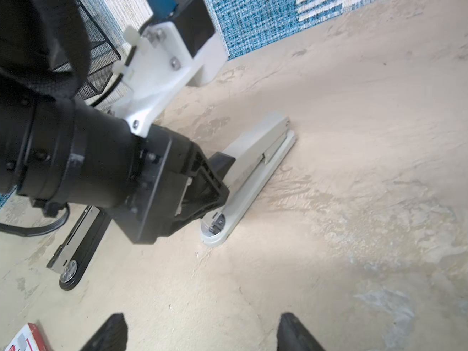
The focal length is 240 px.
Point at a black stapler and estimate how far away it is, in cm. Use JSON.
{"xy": [79, 241], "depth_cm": 33.1}
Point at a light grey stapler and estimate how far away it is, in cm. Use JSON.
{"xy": [259, 160], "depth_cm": 24.7}
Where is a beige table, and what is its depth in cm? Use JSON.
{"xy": [381, 204], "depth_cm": 19.6}
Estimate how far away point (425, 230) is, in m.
0.172
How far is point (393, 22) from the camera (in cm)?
31.6
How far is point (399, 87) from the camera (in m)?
0.253
